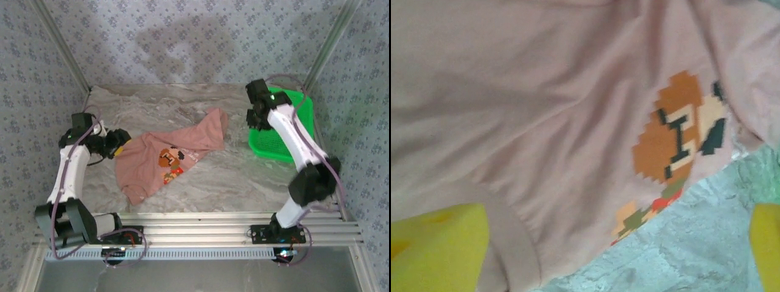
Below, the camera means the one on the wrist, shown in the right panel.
Q: Lateral shift needed to align the end effector with the t-shirt at x=509, y=63? [mm]
A: left by 67 millimeters
Q: How big a vertical shift, in the end effector's frame, aims the gripper at the t-shirt at x=509, y=63? [mm]
A: up by 2 millimeters
Q: What advance is still needed to bring the fingertips level with the t-shirt at x=509, y=63? [mm]
A: roughly 125 millimeters
